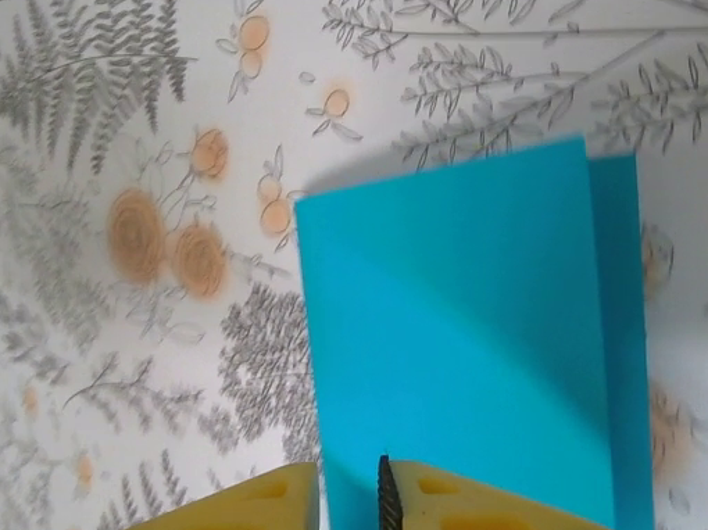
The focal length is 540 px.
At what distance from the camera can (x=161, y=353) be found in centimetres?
22.3

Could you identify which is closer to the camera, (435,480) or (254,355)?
(435,480)

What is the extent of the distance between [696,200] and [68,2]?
10.13 inches

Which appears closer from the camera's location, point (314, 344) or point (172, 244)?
point (314, 344)

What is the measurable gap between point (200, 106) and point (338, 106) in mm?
62

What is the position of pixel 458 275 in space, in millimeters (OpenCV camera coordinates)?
(25, 3, 130)

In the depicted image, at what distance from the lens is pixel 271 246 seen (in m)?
0.183

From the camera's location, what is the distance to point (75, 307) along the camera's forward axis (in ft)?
0.847

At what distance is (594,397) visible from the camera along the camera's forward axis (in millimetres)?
115

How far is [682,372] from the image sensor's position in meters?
0.118

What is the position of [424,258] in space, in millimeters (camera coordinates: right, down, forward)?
(17, -1, 135)

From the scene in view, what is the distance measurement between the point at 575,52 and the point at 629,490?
10.2cm

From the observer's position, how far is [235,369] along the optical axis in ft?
0.652

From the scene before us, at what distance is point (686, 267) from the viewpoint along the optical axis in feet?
0.383

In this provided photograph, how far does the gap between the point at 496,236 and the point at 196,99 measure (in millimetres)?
129

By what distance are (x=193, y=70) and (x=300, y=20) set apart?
51mm

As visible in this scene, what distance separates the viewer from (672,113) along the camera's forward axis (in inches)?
4.56

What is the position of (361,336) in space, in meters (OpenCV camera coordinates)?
(0.002, 0.020, 0.151)

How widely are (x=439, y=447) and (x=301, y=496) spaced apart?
0.072 m

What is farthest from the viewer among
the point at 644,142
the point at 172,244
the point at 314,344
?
the point at 172,244

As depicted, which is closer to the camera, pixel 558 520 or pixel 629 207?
pixel 558 520

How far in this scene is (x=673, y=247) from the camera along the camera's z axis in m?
0.118

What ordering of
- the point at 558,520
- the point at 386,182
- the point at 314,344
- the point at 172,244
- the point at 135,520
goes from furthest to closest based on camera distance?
the point at 135,520
the point at 172,244
the point at 314,344
the point at 386,182
the point at 558,520
